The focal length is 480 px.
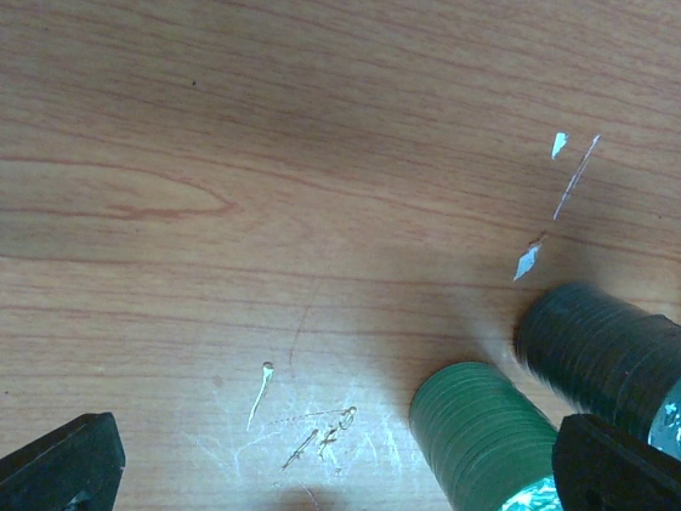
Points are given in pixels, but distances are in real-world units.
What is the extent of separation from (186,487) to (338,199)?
10.4cm

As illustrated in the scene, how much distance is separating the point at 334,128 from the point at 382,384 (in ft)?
0.27

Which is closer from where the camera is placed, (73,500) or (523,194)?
(73,500)

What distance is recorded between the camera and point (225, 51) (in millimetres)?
124

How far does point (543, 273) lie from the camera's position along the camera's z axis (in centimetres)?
16.2

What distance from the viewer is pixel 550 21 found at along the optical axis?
143mm

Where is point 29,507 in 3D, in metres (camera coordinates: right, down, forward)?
(-0.045, 0.037, 0.066)

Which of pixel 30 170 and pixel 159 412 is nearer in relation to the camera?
pixel 30 170

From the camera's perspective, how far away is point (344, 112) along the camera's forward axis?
0.14m

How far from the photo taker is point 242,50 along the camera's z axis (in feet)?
0.41

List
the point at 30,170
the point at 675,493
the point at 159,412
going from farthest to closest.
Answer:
the point at 159,412, the point at 30,170, the point at 675,493

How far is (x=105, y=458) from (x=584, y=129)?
160mm

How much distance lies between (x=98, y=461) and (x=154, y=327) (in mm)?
54

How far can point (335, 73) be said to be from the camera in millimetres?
132

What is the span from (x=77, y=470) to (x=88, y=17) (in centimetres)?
10.3

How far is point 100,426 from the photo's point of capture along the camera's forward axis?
0.09m

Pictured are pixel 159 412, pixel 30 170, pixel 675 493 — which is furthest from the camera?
pixel 159 412

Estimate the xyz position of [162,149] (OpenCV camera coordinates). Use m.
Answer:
(-0.047, -0.028, 0.126)

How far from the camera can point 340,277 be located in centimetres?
14.5

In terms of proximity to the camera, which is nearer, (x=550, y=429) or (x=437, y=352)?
(x=550, y=429)

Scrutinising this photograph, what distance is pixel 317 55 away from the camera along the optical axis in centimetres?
13.0

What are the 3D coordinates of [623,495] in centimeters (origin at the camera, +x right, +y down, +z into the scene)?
(4.4, 3.8, 7.3)

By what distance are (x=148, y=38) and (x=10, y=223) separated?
0.06m
